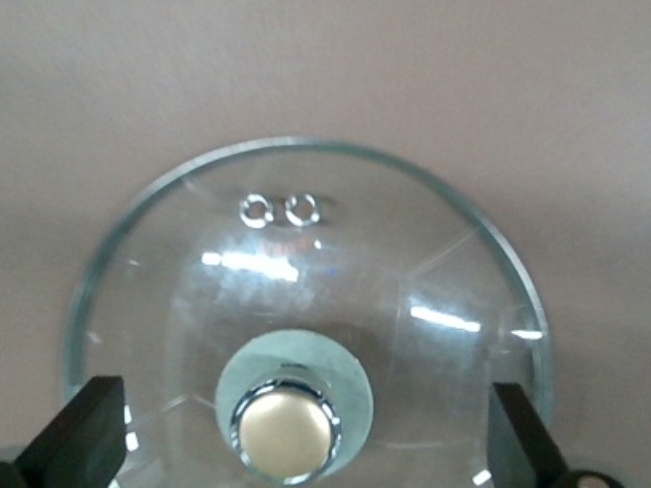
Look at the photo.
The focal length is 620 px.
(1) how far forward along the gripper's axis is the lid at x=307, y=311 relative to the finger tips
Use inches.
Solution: 5.6
